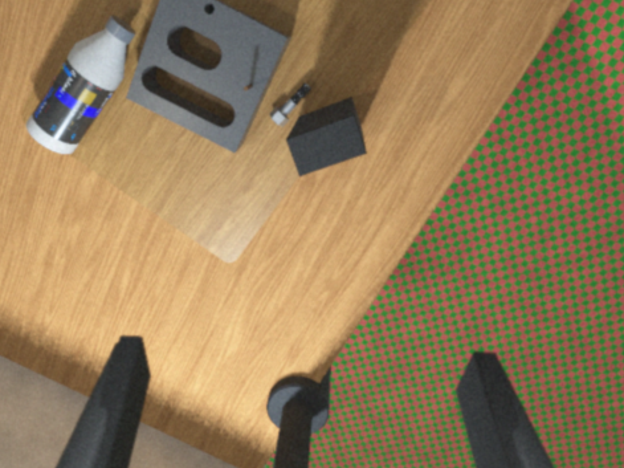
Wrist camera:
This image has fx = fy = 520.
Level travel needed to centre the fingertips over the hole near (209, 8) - 6.7 inches
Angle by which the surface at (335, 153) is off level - 0 degrees
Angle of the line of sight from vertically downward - 21 degrees
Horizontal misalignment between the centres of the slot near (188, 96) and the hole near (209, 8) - 3.6 inches
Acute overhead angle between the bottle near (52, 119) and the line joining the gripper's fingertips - 52 degrees
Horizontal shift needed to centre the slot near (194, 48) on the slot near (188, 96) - 2.0 inches
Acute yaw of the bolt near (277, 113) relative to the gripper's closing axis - 49 degrees
